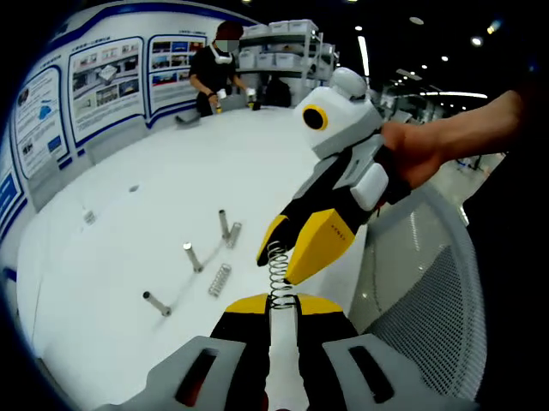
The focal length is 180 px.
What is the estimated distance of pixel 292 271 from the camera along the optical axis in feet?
0.359

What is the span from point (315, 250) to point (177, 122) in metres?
1.134

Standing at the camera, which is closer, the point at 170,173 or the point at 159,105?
the point at 170,173

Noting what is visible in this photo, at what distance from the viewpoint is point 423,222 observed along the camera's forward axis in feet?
0.765

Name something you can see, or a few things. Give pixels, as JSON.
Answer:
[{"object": "spring", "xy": [278, 272]}]

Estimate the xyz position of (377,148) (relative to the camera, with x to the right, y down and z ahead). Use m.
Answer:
(0.078, -0.049, 0.123)

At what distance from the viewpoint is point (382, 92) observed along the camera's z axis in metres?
4.259

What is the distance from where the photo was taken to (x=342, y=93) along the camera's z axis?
0.135 meters

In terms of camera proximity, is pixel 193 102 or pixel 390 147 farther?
pixel 193 102

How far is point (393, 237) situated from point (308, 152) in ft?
1.513

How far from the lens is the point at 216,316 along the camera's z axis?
0.202 meters

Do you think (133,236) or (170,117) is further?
(170,117)

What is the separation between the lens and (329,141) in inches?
6.35

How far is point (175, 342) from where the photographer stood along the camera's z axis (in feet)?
0.524

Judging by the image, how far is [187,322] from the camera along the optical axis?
187mm

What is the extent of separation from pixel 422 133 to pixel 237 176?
0.433 m

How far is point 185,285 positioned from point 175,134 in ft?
3.024

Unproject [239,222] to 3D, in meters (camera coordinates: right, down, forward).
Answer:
(-0.075, 0.024, 0.345)
